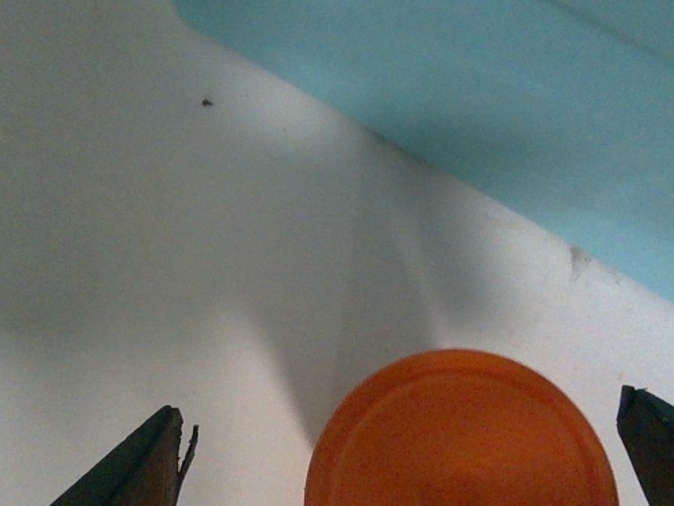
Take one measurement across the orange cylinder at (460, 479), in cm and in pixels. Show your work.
Actual size ≈ 4.7 cm
Edge pixels: (307, 479), (613, 479)
Apparent size = 613 − 307 = 306 px
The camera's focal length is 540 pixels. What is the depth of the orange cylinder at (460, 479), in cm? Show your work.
Distance from the camera = focal length × actual size ÷ apparent size = 540 × 4.7 ÷ 306 = 8.3 cm
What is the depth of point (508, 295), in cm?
16.9
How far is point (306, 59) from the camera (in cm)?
15.4
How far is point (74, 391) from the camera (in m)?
0.160
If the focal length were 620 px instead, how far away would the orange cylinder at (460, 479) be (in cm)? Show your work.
Distance from the camera = focal length × actual size ÷ apparent size = 620 × 4.7 ÷ 306 = 9.5 cm
